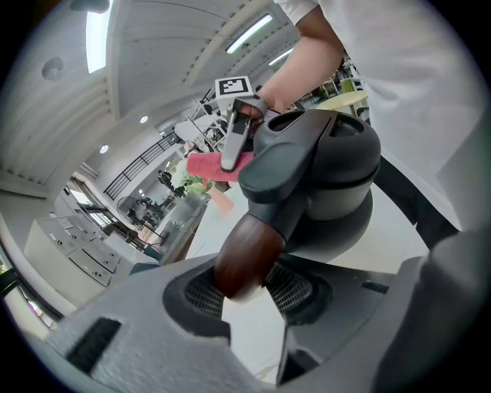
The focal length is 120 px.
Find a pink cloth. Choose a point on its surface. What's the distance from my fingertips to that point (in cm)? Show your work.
Where the fingertips would meet: pixel (253, 248), depth ~ 11.0 cm
Pink cloth: pixel (205, 166), depth ~ 18.8 cm
Forward = object depth - fingertip depth = 18.8 - 11.0 = 7.8 cm
Right of the fingertips ~ -7.6 cm
Down from the fingertips ~ -10.3 cm
Total distance = sqrt(forward**2 + right**2 + down**2) = sqrt(7.8**2 + (-7.6)**2 + (-10.3)**2) = 15.0 cm
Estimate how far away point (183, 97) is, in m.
2.393
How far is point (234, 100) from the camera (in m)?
0.170
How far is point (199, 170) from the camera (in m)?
0.190
